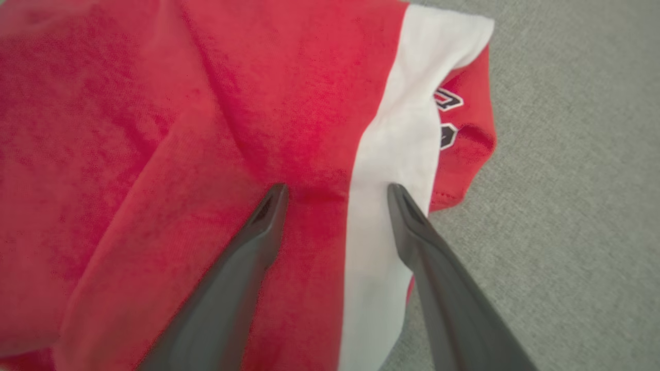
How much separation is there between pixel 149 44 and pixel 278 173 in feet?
0.296

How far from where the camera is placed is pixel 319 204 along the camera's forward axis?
0.371 feet

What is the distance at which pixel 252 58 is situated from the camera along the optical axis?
0.122 m

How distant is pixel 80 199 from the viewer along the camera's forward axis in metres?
0.107

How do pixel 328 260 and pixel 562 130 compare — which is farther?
pixel 562 130

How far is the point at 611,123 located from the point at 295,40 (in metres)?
0.176

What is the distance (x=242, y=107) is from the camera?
11.8cm

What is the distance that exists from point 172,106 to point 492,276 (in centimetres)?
16.6

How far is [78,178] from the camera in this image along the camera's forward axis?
0.109 m

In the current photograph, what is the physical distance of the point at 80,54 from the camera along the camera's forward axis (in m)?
0.115

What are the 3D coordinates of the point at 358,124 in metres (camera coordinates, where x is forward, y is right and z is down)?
(0.116, 0.013, -0.024)

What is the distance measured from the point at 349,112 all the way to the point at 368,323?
3.57 inches

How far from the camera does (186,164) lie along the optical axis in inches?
4.26

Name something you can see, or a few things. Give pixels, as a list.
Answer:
- black-and-white emblem (447,137)

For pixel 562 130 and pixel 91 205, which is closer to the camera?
pixel 91 205

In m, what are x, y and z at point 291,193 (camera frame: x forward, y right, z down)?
(0.114, -0.017, 0.007)

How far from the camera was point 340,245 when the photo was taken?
108 mm
